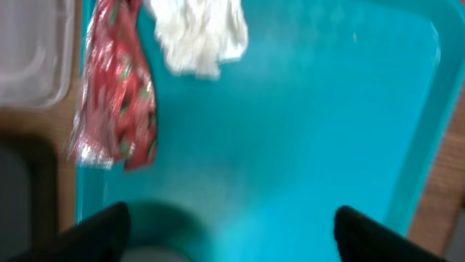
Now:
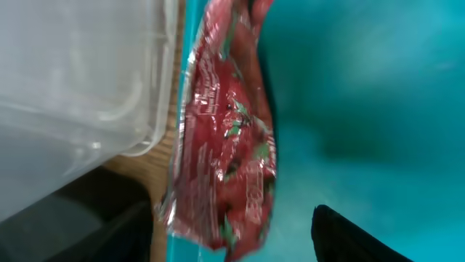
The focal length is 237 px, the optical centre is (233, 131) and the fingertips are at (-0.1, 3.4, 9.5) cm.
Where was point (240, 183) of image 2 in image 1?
[131, 115]
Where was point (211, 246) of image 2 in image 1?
[113, 157]
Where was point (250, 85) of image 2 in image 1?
[131, 47]
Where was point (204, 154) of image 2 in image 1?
[103, 93]
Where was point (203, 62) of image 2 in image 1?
[98, 30]
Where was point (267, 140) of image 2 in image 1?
[147, 84]
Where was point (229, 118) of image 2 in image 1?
[119, 67]
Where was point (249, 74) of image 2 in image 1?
[130, 39]
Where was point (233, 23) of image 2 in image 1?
[118, 8]
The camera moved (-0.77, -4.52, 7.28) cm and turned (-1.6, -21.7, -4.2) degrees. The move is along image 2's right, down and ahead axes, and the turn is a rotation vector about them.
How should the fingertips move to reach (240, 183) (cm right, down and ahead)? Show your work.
Same point in image 1: (131, 115)
Lens distortion: small
Corrected for the turn = (131, 115) rotated by (1.6, 21.7, 4.2) degrees = (228, 106)
Shift in y = 106 - 183 = -77 px
Pixels from centre = 106 - 131 = -25 px
Depth = (focal length · move down - pixels from centre · move ahead) / shift = (237 · (-4.52) - (-25) · 7.28) / (-77) = (-1071.24 - (-182)) / (-77) = -889.24 / (-77) = 11.5 cm
Right of the camera = (x - centre x) · depth / focal length = (240 - 233) · 11.5 / 237 = 0.3 cm
Down from the camera = (y - centre y) · depth / focal length = (183 - 131) · 11.5 / 237 = 2.5 cm
From the fingertips = (right, down, depth) - fingertips = (0.3, 2.5, 11.5) - (-0.1, 3.4, 9.5) = (0.4, -0.9, 2.0) cm
Between the fingers? no
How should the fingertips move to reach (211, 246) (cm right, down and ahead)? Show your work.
Same point in image 1: (113, 157)
Lens distortion: small
Corrected for the turn = (113, 157) rotated by (1.6, 21.7, 4.2) degrees = (211, 143)
Shift in y = 143 - 246 = -103 px
Pixels from centre = 143 - 131 = 12 px
Depth = (focal length · move down - pixels from centre · move ahead) / shift = (237 · (-4.52) - 12 · 7.28) / (-103) = (-1071.24 - 87.36) / (-103) = -1158.6 / (-103) = 11.2 cm
Right of the camera = (x - centre x) · depth / focal length = (211 - 233) · 11.2 / 237 = -1.0 cm
Down from the camera = (y - centre y) · depth / focal length = (246 - 131) · 11.2 / 237 = 5.4 cm
From the fingertips = (right, down, depth) - fingertips = (-1.0, 5.4, 11.2) - (-0.1, 3.4, 9.5) = (-0.9, 2.0, 1.7) cm
Between the fingers? no
